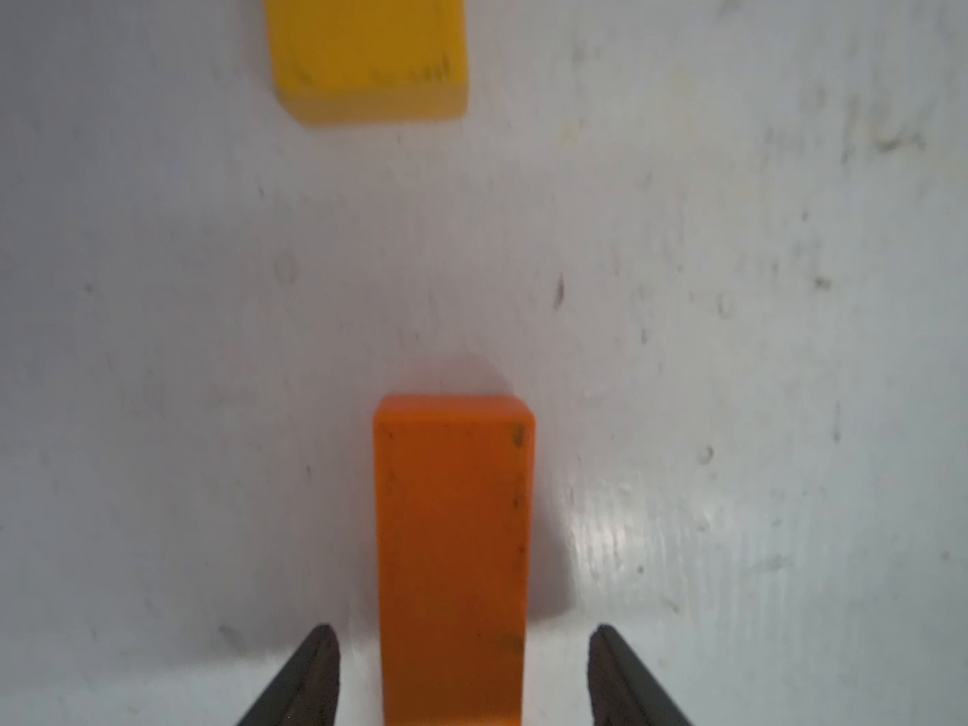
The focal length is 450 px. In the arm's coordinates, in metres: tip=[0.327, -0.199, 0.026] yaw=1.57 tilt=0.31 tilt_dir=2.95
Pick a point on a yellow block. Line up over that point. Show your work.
Yellow block: at (366, 26)
Going straight down, the gripper lands at: (440, 635)
Offset right in the image: about -0.011 m
Offset up in the image: about 0.101 m
Image right, in the arm's axes = (cos(yaw), sin(yaw)) = (cos(1.57), sin(1.57)) = (0.001, 1.000)
Image up, in the arm's axes = (-sin(yaw), cos(yaw)) = (-1.000, 0.001)
Move = offset right * image right + offset up * image up = -0.011 * (0.001, 1.000) + 0.101 * (-1.000, 0.001) = (-0.101, -0.011) m
Target = tip + move = (0.327, -0.199) + (-0.101, -0.011) = (0.226, -0.210) m
Distance to move = sqrt((-0.101)^2 + (-0.011)^2) = 0.102 m
Already lined up (within 0.02 m)? 0.102 >= 0.02, so no
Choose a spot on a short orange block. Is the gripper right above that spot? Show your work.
Short orange block: at (450, 544)
Going straight down, the gripper lands at: (440, 635)
Offset right in the image: about 0.001 m
Offset up in the image: about 0.025 m
Image right, in the arm's axes = (cos(yaw), sin(yaw)) = (cos(1.57), sin(1.57)) = (0.001, 1.000)
Image up, in the arm's axes = (-sin(yaw), cos(yaw)) = (-1.000, 0.001)
Move = offset right * image right + offset up * image up = 0.001 * (0.001, 1.000) + 0.025 * (-1.000, 0.001) = (-0.025, 0.001) m
Target = tip + move = (0.327, -0.199) + (-0.025, 0.001) = (0.302, -0.198) m
Distance to move = sqrt((-0.025)^2 + 0.001^2) = 0.025 m
Lined up (within 0.02 m)? 0.025 >= 0.02, so no
